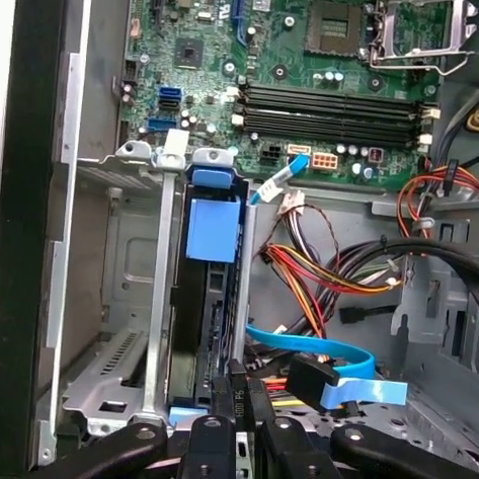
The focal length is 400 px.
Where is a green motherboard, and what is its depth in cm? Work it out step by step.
Pixel: (243, 54)
Edges: (123, 76), (435, 95)
Apparent size = √((435 - 123)² + (95 - 76)²) = 313 px
Real size ≈ 24.1 cm
Distance from the camera = focal length · real size / apparent size = 400 · 24.1 / 313 = 30.8 cm
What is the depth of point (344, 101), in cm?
30.4
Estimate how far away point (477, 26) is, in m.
0.280
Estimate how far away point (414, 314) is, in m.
0.275
